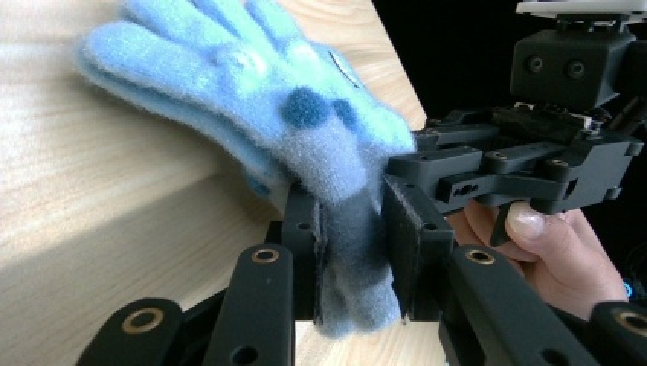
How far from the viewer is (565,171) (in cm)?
12.4

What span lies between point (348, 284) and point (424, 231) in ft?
0.099

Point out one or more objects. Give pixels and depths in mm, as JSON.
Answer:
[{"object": "glove", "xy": [252, 98], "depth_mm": 84}]

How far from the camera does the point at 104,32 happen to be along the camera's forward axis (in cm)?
7.5

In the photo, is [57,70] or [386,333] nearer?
[57,70]

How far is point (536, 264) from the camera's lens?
176 mm

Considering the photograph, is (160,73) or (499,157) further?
(499,157)

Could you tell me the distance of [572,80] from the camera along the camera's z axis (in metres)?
0.157

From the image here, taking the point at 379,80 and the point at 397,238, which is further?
the point at 379,80

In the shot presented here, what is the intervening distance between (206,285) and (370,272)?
52 millimetres

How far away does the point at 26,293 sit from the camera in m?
0.072

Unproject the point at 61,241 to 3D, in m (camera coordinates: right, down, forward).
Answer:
(-0.063, 0.014, 0.079)

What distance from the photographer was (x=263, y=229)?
0.431ft

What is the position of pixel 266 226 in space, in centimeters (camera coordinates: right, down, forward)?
(-2.3, 1.7, 13.3)

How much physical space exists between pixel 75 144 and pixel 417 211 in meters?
0.091

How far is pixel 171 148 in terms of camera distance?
11.1 centimetres

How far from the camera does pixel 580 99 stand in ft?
0.513

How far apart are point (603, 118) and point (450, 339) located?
15.7 cm
